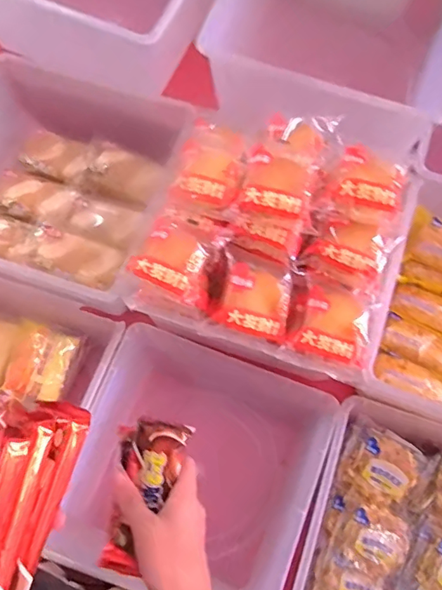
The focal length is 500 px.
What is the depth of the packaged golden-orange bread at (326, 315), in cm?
56.7
